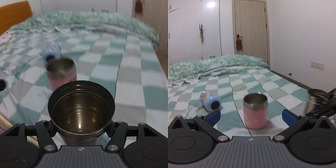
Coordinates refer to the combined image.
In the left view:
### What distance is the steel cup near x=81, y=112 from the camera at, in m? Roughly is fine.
0.13 m

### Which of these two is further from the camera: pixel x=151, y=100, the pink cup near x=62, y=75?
pixel x=151, y=100

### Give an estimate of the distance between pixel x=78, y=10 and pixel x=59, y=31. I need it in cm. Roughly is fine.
136 cm

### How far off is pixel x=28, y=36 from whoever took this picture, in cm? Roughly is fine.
90 cm

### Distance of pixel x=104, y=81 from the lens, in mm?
371 mm

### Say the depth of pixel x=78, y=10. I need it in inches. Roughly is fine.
71 in

